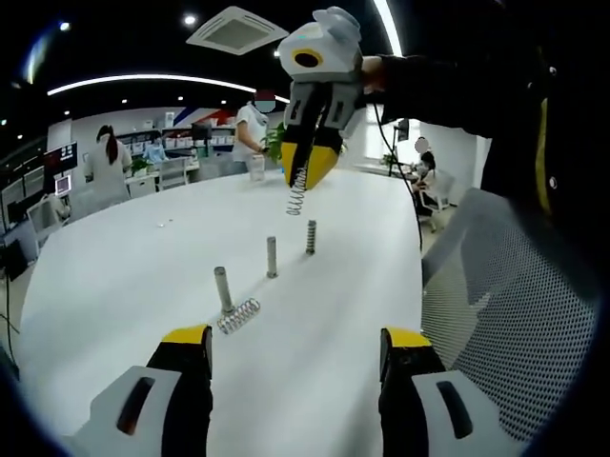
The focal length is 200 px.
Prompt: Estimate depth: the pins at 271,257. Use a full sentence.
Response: As far as I can tell, the pins at 271,257 are 26.4 cm from the camera.

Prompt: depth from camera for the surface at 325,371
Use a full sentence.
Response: In camera coordinates, the surface at 325,371 has a depth of 14.4 cm.

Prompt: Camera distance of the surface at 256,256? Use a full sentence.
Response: The surface at 256,256 appears at a camera distance of 32.5 cm.

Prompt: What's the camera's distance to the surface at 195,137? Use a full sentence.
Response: The surface at 195,137 has a depth from the camera of 342.8 cm.

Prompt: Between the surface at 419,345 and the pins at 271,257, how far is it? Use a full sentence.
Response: The distance of the pins at 271,257 from the surface at 419,345 is about 21.4 cm.

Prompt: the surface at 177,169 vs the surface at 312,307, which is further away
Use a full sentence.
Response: Looking at the surface at 177,169 and the surface at 312,307, the one further back is the surface at 177,169.

